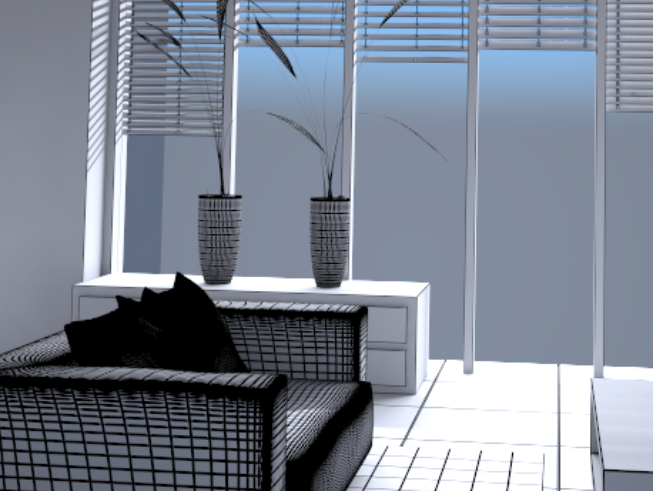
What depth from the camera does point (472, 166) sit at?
21.1 ft

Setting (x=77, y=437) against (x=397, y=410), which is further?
(x=397, y=410)

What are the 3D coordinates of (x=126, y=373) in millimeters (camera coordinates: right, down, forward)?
(-522, 325, 3433)

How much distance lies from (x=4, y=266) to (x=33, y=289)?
7.6 inches

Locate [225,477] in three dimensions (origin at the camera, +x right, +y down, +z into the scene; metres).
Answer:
(-0.25, 0.57, 3.32)

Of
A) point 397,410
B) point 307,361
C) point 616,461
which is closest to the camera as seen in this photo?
point 616,461

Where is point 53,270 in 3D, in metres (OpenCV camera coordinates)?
(-1.38, 0.11, 6.60)

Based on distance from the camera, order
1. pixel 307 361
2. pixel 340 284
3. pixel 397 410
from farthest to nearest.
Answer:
pixel 340 284, pixel 397 410, pixel 307 361

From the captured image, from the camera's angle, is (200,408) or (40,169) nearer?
(200,408)

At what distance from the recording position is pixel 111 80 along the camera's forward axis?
675 cm

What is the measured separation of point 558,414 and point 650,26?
2.09 metres

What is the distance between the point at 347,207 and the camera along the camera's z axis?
6226 millimetres

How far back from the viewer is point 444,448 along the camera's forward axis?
4.97m

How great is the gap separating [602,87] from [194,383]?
3.60 meters

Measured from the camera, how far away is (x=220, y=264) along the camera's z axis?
20.7 ft

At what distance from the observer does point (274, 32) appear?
263 inches

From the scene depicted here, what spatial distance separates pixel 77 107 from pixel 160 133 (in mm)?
511

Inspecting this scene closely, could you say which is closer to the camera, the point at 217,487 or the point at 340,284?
the point at 217,487

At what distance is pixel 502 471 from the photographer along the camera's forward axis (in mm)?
4639

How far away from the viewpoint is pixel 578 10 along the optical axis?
252 inches

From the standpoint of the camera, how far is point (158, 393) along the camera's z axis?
334 centimetres

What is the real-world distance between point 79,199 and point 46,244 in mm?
286

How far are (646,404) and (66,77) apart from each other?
374 cm
